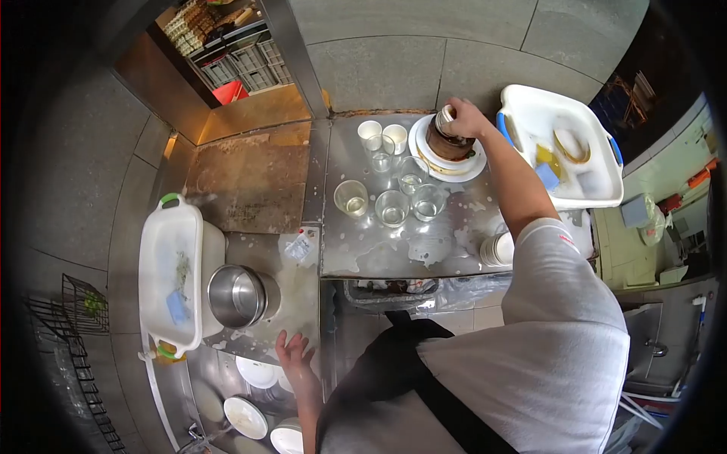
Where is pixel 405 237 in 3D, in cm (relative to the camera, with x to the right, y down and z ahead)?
(9.3, 4.2, 59.8)

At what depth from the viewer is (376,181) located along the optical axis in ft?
2.182

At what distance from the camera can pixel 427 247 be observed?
1.912ft

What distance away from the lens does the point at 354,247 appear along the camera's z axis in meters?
0.604

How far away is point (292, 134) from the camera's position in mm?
707

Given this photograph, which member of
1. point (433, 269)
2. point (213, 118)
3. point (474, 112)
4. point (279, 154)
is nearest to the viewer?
point (474, 112)

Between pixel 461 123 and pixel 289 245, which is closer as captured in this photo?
pixel 461 123

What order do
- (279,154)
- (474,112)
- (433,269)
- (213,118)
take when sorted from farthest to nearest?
(213,118) > (279,154) > (433,269) > (474,112)

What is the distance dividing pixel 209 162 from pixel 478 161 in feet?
3.083

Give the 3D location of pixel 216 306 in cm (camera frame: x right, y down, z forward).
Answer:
(-42.2, 23.6, 51.3)

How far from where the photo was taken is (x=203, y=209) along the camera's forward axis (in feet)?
2.218

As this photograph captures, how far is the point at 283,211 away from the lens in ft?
2.100

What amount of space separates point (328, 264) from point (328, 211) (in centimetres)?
14.5

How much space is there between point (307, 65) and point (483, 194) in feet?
1.956

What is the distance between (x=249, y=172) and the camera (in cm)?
69.0

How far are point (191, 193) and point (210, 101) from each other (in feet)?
1.561

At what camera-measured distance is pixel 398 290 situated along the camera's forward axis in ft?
3.014

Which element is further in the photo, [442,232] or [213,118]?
[213,118]

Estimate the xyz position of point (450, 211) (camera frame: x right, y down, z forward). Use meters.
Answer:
(0.218, -0.026, 0.598)

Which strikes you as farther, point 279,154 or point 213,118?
point 213,118

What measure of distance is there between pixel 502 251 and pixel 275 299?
59.6 centimetres

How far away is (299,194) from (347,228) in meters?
0.174

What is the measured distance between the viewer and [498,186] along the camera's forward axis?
386mm
